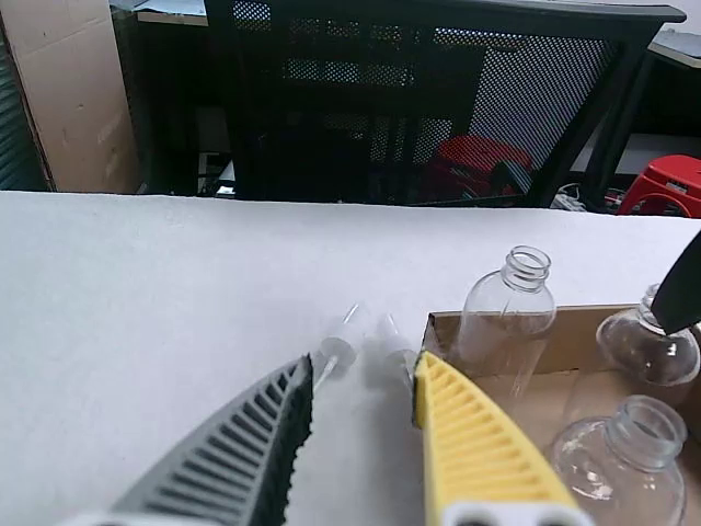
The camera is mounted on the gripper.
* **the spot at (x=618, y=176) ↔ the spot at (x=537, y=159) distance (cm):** 217
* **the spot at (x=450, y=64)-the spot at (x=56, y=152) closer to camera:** spot at (x=450, y=64)
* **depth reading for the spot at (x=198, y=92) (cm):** 202
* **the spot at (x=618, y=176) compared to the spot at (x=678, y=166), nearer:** spot at (x=678, y=166)
